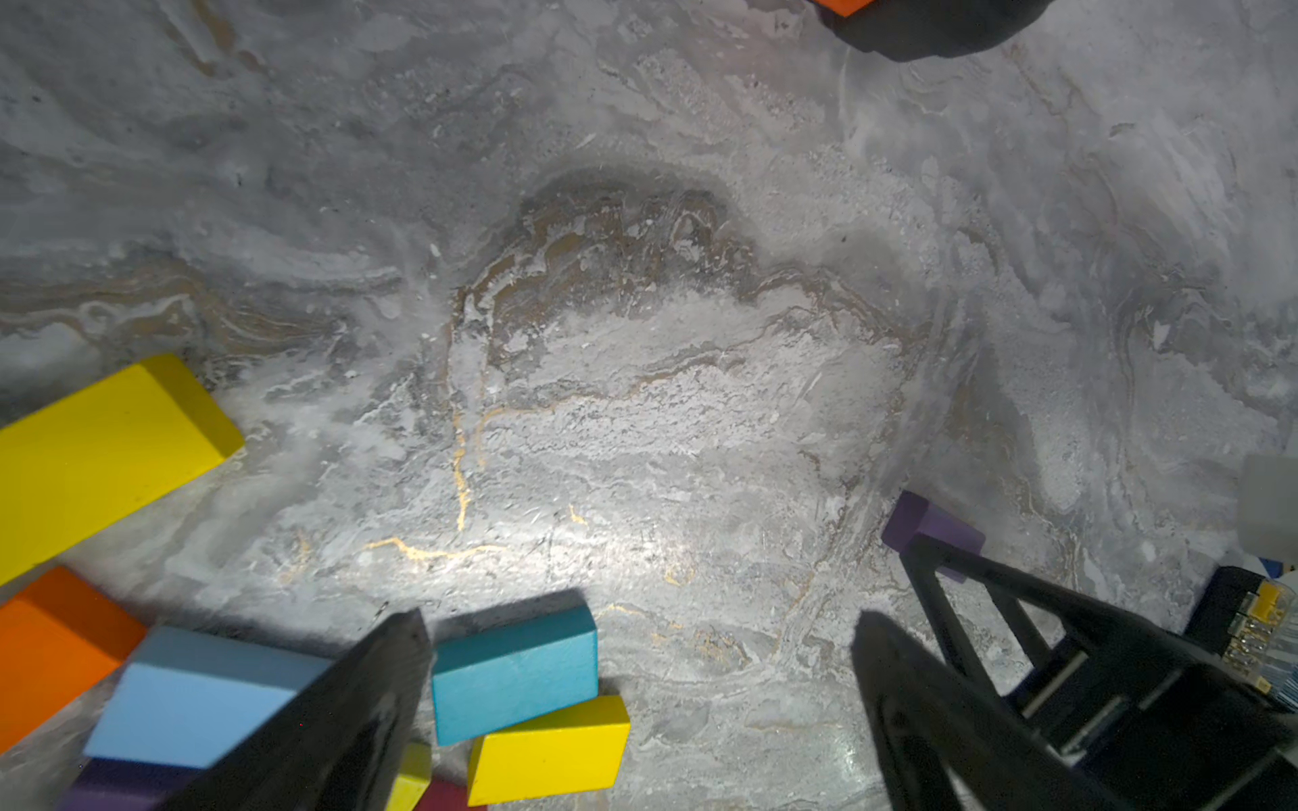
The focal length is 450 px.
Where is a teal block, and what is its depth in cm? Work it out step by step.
Location: (517, 673)
Edges: (502, 627), (527, 721)
Apparent span = √((527 - 502)² + (721 - 627)²) = 97 px
Actual span ≈ 3.5 cm
Distance from the camera = focal length · actual span / apparent span = 450 · 3.5 / 97 = 16.2 cm
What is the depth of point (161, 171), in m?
0.117
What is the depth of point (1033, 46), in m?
0.219
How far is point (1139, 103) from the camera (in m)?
0.257
